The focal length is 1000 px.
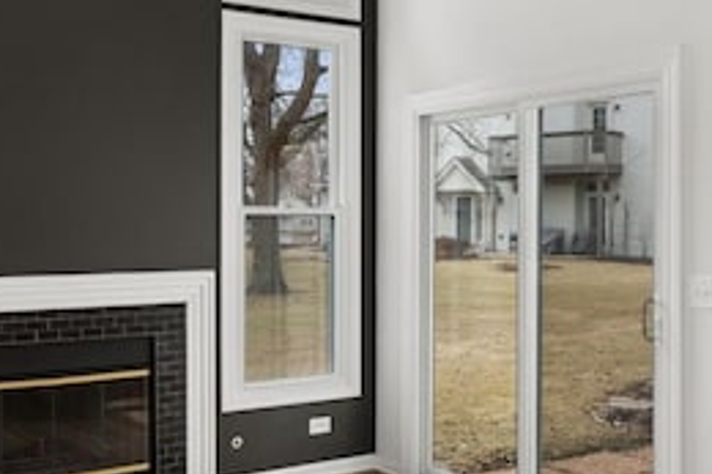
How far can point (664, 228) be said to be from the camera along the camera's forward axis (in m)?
3.89

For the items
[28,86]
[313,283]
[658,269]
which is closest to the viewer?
[658,269]

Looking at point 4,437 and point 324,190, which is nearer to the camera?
point 4,437

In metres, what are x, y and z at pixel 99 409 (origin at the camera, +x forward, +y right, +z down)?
(4.88, -1.22, 0.82)

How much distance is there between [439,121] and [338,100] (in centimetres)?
65

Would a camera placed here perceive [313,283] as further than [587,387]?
Yes

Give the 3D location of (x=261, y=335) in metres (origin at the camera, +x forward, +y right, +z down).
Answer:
(5.37, -0.50, 0.52)

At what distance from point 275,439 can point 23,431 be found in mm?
1308

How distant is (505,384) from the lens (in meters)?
4.90

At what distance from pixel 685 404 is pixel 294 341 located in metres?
2.30

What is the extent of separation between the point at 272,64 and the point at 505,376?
81.2 inches

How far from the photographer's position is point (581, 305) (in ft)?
14.6

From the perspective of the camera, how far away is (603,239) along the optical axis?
4280mm

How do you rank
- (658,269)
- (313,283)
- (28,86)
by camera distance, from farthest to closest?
(313,283)
(28,86)
(658,269)

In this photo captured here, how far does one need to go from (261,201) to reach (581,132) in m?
1.82

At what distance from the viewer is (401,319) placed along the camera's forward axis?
18.0 feet

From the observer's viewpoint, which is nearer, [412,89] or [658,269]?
[658,269]

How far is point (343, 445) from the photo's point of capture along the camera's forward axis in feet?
18.5

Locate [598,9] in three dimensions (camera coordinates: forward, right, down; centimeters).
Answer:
(419, 104, -98)

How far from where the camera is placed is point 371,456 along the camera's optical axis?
5735 millimetres

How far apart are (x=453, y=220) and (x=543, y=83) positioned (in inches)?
40.5

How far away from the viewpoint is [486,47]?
4.85 m

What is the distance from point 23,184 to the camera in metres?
4.64
